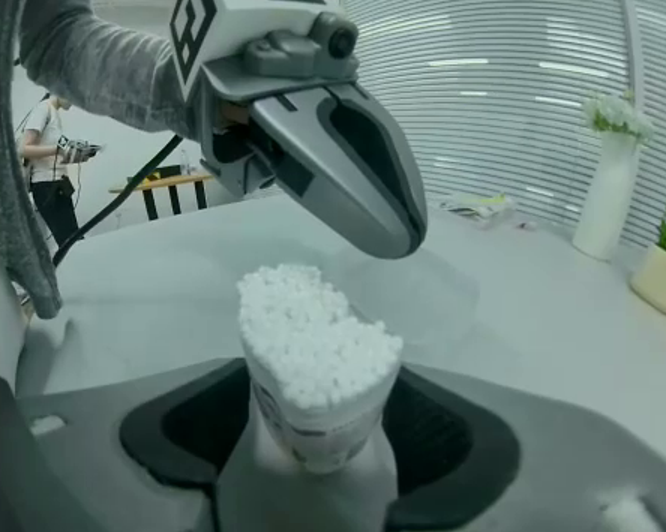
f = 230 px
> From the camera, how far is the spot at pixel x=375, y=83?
It's 777mm away.
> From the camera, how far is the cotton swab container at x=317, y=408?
It's 63mm away.
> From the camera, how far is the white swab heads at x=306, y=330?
It's 83mm away.
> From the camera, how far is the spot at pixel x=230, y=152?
It's 122mm away.
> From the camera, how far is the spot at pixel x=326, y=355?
It's 75mm away.
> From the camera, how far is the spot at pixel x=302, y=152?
It's 92mm away.
